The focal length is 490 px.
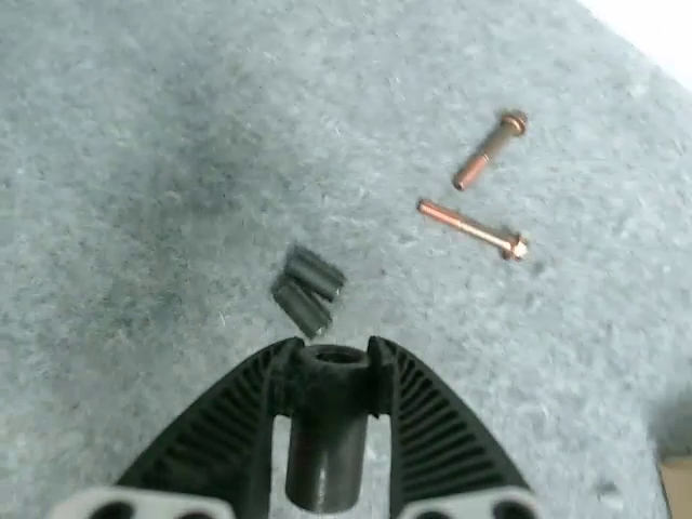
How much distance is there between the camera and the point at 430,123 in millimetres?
346

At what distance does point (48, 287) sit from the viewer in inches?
10.45

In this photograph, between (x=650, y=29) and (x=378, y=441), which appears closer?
(x=378, y=441)

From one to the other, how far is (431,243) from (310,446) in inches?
8.51

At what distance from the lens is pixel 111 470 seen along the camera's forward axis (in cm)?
24.4

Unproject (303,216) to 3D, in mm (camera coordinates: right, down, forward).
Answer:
(-35, -27, 306)

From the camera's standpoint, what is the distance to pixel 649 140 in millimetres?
381

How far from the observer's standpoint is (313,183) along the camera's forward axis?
1.031 ft

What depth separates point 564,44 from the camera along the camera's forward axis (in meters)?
0.395

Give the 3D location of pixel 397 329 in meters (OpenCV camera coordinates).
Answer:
(0.023, 0.042, 0.295)

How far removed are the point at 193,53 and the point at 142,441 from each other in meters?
0.244

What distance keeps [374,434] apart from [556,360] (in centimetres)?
12.6

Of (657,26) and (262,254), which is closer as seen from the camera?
(262,254)

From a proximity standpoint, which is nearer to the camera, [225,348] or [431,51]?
[225,348]

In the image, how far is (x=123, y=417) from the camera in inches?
9.95

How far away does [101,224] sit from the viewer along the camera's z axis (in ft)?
0.923

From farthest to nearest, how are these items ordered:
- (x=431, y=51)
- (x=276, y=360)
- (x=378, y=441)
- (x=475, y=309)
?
(x=431, y=51), (x=475, y=309), (x=378, y=441), (x=276, y=360)

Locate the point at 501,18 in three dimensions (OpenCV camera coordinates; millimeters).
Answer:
(113, -192, 390)

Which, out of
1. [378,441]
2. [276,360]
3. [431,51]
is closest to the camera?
[276,360]

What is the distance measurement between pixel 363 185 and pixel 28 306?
0.665 ft

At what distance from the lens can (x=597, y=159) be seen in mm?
365

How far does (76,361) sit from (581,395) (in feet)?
0.957

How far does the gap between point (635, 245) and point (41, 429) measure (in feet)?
1.251
